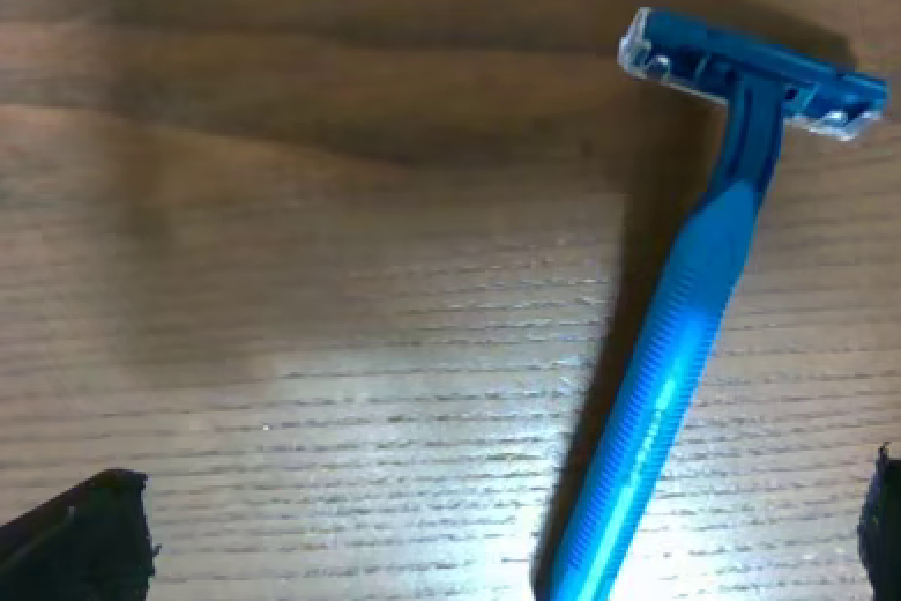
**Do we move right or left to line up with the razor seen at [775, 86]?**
I'd say right.

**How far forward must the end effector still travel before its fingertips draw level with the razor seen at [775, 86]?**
Still 4.7 cm.

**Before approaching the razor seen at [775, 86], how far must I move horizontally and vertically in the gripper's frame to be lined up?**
The gripper should go 4.6 cm to the right and 4.2 cm up.

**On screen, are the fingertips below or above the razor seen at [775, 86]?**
In the photo, the fingertips are below the razor seen at [775, 86].

